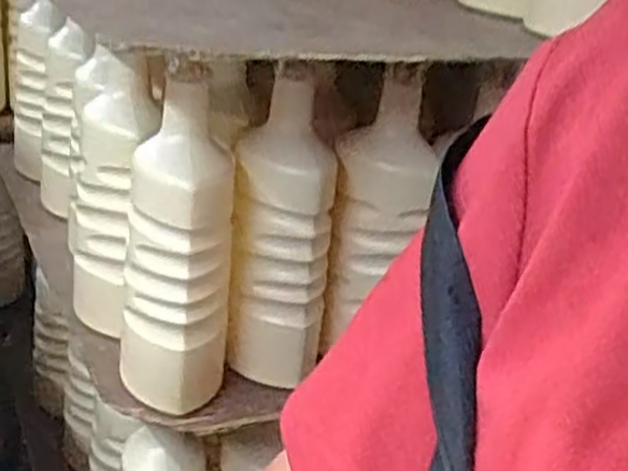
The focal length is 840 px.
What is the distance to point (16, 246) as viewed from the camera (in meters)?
1.275

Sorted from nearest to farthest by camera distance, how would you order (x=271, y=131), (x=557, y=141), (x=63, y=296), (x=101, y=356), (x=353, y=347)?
(x=557, y=141) → (x=353, y=347) → (x=271, y=131) → (x=101, y=356) → (x=63, y=296)

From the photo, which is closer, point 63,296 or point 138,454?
point 138,454

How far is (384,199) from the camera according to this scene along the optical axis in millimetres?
595

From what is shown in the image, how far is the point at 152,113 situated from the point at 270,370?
23.6 cm

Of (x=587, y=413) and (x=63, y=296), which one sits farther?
(x=63, y=296)

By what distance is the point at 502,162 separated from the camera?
0.873ft

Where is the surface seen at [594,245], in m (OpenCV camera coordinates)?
(0.075, 0.003, 0.229)

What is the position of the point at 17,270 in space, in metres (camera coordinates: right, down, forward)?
(-0.481, 0.057, 1.354)

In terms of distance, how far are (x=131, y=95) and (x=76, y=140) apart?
0.152 meters

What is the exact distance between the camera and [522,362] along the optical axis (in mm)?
232

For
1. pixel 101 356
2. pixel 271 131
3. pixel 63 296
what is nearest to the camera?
pixel 271 131

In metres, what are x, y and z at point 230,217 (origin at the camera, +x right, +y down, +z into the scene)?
(-0.056, -0.012, 0.562)

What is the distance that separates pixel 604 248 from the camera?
0.227m

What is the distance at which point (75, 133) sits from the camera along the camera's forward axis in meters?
0.752

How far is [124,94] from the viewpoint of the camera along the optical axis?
62.1cm

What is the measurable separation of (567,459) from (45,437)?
3.212 ft

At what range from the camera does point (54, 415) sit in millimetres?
1056

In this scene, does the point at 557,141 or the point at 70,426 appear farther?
the point at 70,426

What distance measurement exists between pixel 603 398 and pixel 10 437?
100.9 centimetres

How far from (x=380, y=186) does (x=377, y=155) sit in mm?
22

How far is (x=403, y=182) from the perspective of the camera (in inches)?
23.56

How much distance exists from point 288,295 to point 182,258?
0.320 ft
